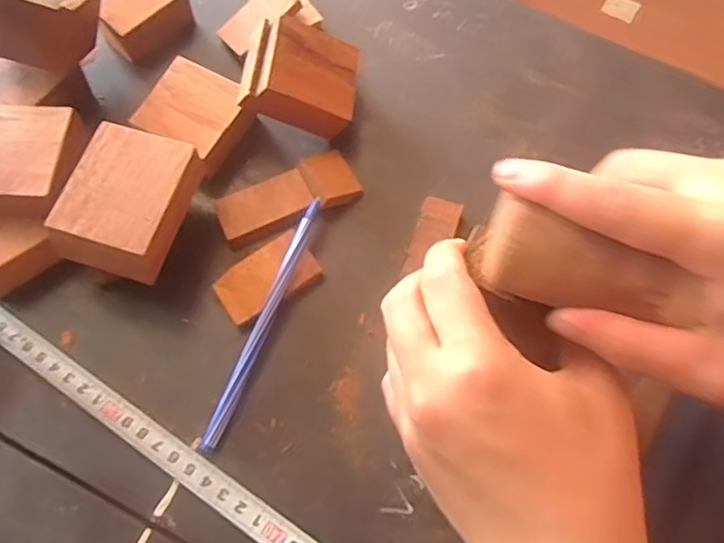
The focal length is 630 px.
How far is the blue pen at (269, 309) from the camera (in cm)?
33.1
